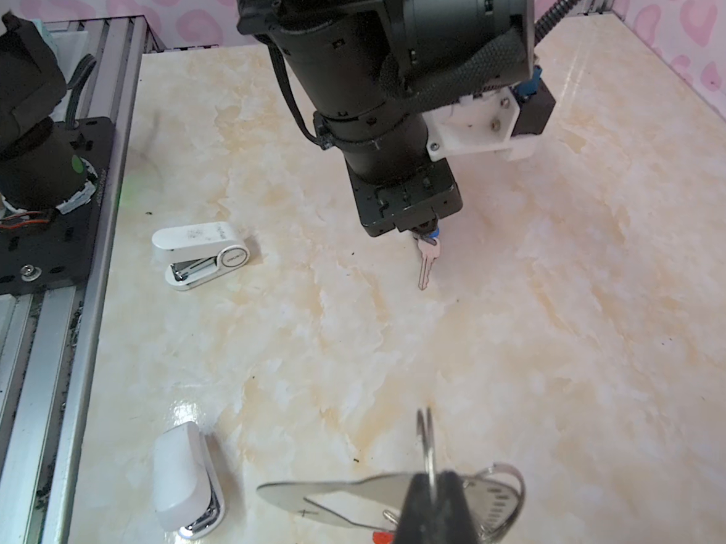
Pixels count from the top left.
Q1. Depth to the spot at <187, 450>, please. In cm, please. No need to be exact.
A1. 27 centimeters.

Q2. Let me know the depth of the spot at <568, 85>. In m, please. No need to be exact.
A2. 0.51 meters.

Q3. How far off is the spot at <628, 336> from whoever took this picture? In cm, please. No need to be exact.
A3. 32 centimeters.

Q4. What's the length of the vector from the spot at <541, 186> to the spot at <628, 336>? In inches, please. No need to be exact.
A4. 7 inches.

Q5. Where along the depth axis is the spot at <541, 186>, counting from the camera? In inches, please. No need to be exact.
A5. 16 inches.

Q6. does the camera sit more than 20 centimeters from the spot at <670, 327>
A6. Yes.

